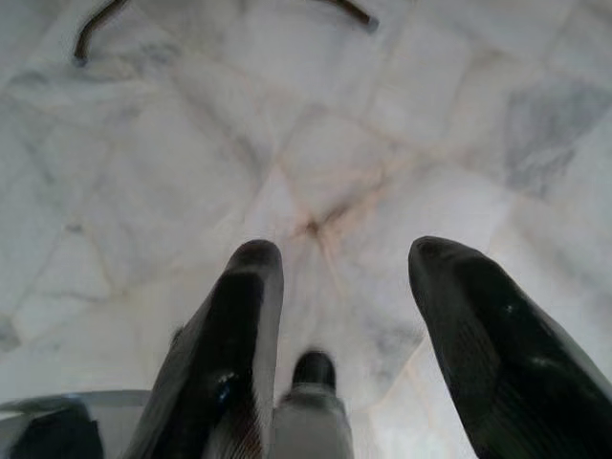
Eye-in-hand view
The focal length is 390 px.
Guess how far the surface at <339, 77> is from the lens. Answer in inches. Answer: 31.2
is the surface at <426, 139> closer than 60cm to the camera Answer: no
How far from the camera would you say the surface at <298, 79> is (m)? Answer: 0.800
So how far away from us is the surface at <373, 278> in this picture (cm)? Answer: 66.8
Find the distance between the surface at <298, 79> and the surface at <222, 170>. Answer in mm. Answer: 249
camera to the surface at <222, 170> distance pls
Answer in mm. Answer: 756
